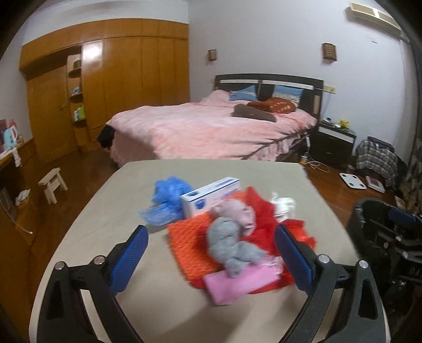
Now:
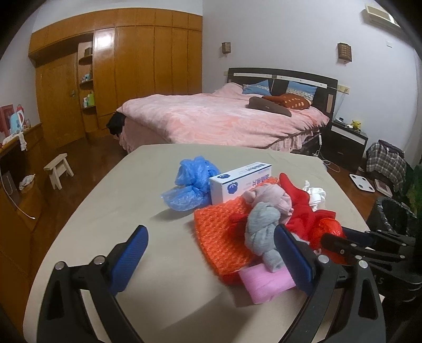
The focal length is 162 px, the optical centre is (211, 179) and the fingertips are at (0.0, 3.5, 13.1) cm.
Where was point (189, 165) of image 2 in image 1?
[162, 185]
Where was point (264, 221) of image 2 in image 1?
[222, 234]
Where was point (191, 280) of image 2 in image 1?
[167, 284]
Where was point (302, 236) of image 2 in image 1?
[265, 246]
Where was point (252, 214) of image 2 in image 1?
[211, 228]
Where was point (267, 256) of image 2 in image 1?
[226, 264]
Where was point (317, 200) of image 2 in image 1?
[284, 210]
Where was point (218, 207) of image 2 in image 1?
[188, 221]
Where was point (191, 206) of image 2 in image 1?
[166, 221]
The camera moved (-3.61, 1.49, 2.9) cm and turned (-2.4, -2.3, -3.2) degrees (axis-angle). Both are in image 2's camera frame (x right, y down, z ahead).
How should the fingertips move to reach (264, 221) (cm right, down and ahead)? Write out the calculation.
Same point in image 1: (222, 234)
Lens distortion: too large to triangulate
Depth ≈ 14.4 cm
Right of the camera ≈ 5.1 cm
Down from the camera ≈ 3.9 cm
From the fingertips = (right, down, depth) - fingertips = (5.1, 3.9, 14.4) - (0.0, 3.5, 13.1) = (5.1, 0.4, 1.3) cm
Would the fingertips close on that exact spot? no
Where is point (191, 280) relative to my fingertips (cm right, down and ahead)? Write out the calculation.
Same point in image 1: (167, 284)
Lens distortion: too large to triangulate
Depth ≈ 15.2 cm
Right of the camera ≈ -2.1 cm
Down from the camera ≈ 11.0 cm
From the fingertips = (right, down, depth) - fingertips = (-2.1, 11.0, 15.2) - (0.0, 3.5, 13.1) = (-2.1, 7.5, 2.1) cm
Would the fingertips close on that exact spot? no
